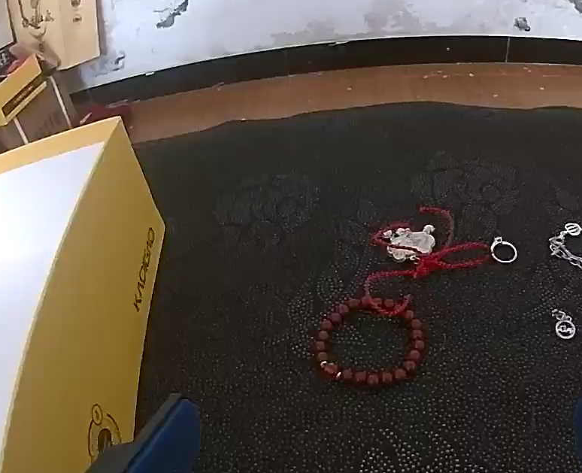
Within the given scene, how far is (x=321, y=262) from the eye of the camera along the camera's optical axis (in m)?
0.323

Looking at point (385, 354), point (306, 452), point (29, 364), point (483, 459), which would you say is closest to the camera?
point (29, 364)

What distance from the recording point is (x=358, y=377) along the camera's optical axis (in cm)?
24.8

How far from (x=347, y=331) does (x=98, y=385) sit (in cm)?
15.2

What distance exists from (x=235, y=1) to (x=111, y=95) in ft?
1.987

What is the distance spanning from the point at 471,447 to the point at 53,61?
5.317 feet

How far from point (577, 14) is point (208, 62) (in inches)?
53.22

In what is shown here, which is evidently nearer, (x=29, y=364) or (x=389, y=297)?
(x=29, y=364)

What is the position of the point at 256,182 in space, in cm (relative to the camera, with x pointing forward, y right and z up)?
(40.5, -3.1, 4.8)

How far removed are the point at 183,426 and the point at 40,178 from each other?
0.999ft

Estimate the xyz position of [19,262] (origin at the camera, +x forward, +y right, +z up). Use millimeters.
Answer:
(382, -259, -20)

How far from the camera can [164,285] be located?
0.336 metres

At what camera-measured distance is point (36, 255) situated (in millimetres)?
385

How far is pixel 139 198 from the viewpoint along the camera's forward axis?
0.327m

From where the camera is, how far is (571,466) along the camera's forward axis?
0.611 feet

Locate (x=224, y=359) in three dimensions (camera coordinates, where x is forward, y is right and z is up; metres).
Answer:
(0.280, -0.043, -0.076)

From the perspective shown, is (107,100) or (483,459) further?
(107,100)

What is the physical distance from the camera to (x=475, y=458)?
205mm

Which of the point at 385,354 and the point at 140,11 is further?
the point at 140,11

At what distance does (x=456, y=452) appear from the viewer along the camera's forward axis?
0.689ft

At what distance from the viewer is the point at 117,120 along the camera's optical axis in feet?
0.989

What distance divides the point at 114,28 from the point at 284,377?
1.618 meters

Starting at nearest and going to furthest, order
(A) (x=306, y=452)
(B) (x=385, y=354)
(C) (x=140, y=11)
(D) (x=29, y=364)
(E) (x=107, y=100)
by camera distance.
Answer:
1. (D) (x=29, y=364)
2. (A) (x=306, y=452)
3. (B) (x=385, y=354)
4. (C) (x=140, y=11)
5. (E) (x=107, y=100)
